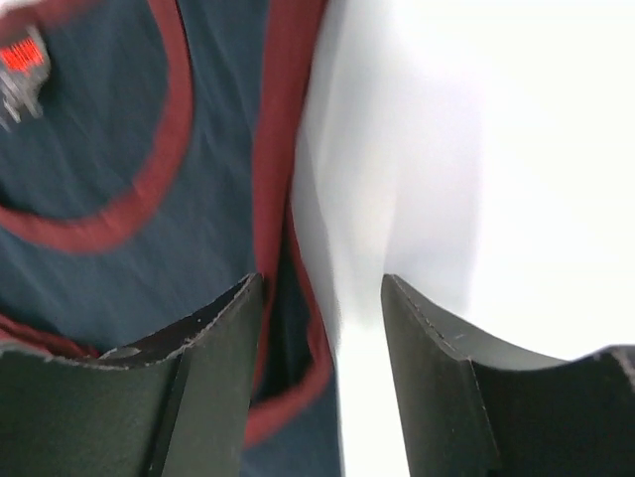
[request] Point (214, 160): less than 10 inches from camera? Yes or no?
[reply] Yes.
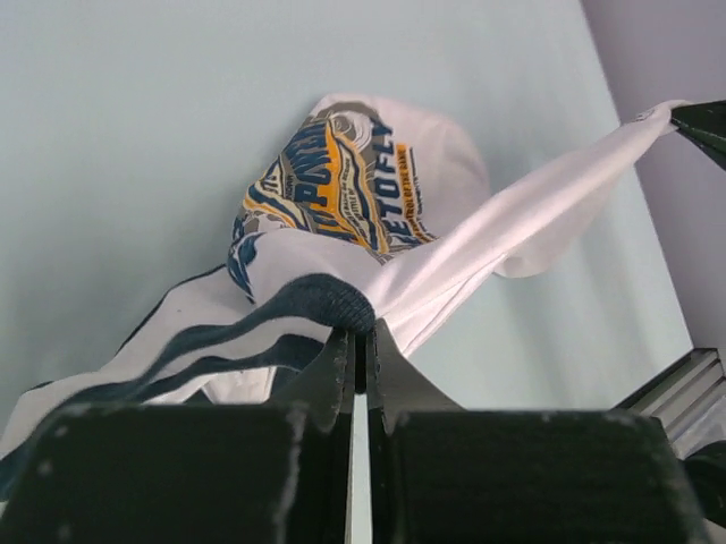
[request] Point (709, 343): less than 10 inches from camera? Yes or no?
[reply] No.
